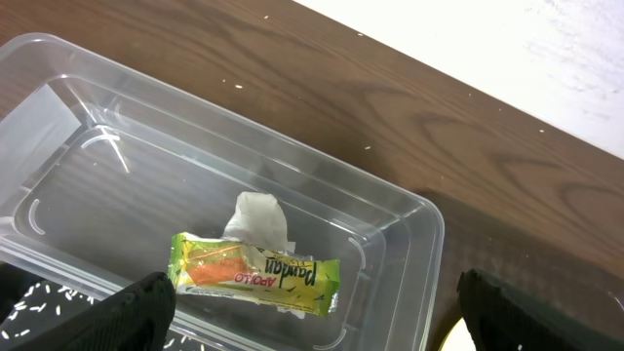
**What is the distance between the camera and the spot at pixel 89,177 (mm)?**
282mm

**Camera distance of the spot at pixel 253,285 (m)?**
0.240m

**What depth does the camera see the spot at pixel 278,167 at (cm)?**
26.6cm

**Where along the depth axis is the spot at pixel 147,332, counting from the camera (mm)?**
82mm

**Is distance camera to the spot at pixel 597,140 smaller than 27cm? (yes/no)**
No

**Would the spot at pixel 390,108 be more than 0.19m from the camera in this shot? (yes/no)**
Yes

